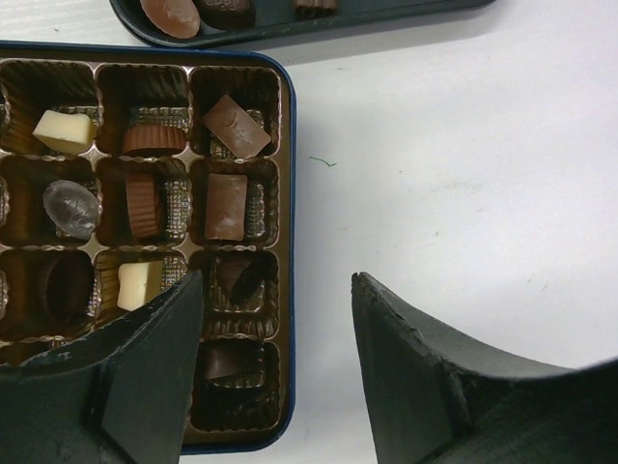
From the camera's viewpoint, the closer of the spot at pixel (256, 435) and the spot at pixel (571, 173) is the spot at pixel (256, 435).
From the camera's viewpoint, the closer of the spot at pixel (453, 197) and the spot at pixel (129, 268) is the spot at pixel (129, 268).
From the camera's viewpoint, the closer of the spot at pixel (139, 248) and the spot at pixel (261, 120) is the spot at pixel (139, 248).
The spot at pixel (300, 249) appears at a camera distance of 9.8 in.
